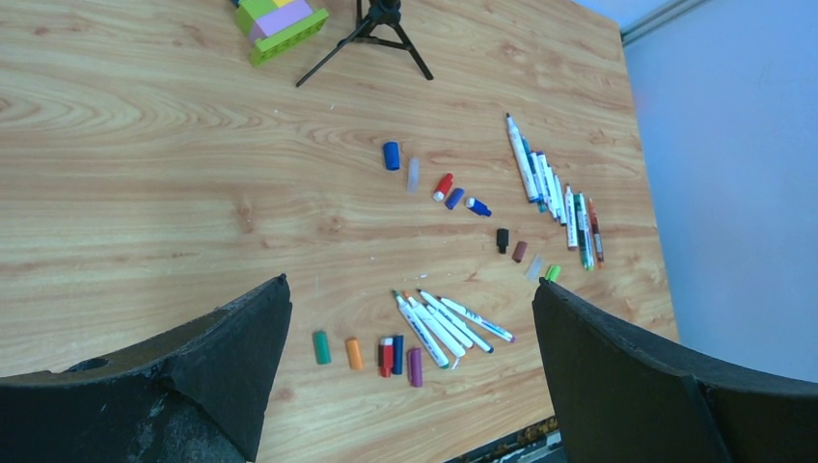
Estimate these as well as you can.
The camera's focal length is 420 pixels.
<question>Fingertips: closer than 20 cm to the blue cap @ (390, 147)?
A) No
B) Yes</question>
<answer>A)</answer>
<question>would 18 cm of forward travel leave the gripper short of the purple cap @ (416, 364)
A) Yes
B) No</question>
<answer>B)</answer>
